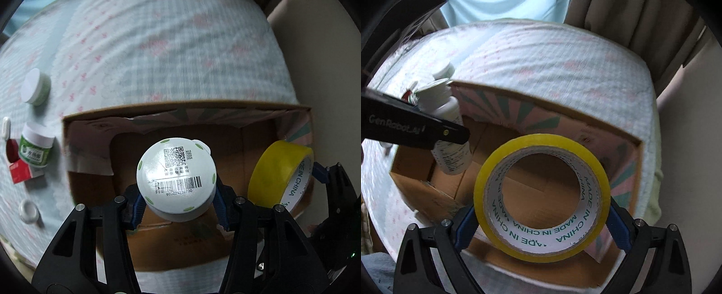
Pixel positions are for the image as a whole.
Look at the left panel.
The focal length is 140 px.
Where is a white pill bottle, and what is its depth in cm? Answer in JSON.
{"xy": [177, 178], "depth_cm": 8.0}
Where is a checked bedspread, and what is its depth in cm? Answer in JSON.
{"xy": [169, 56], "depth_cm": 20.4}
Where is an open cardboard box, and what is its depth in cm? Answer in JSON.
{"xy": [90, 145], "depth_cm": 12.8}
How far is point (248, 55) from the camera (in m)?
0.232
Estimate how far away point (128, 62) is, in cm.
19.3
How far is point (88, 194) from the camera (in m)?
0.109
